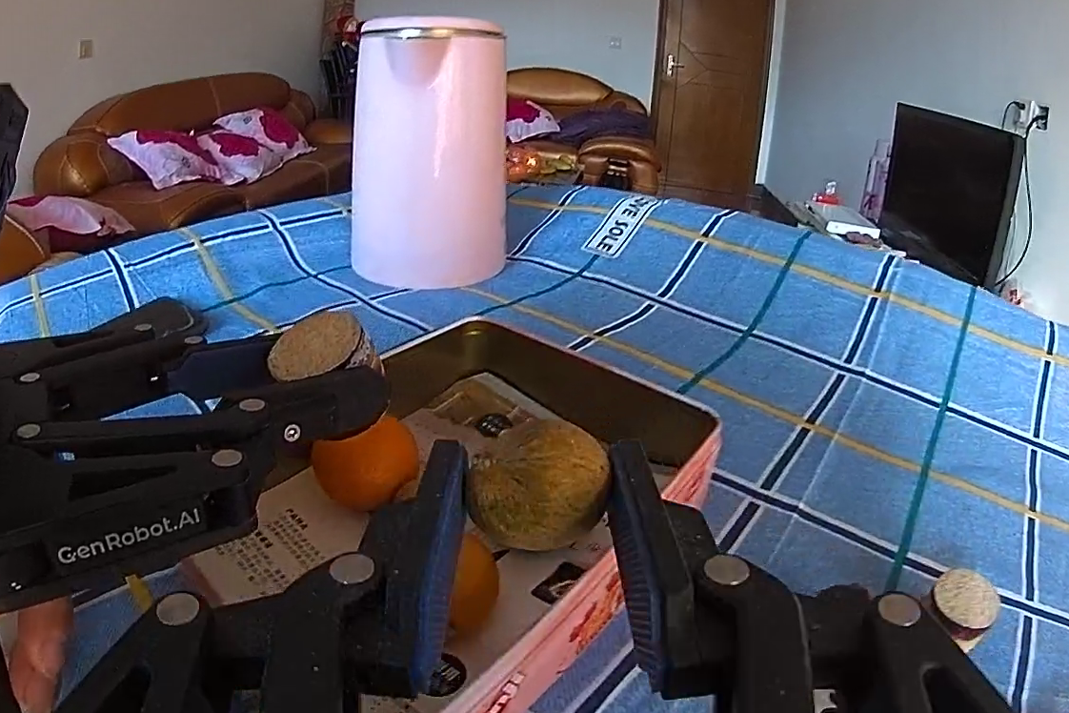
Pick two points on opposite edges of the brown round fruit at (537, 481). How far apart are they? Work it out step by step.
Actual span ≈ 2.5 cm
Endpoints: (537, 420), (537, 550)
Span in pixels = 550 − 420 = 130 px
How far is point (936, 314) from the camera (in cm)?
36.8
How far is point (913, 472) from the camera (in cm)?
26.9
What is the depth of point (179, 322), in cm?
36.5
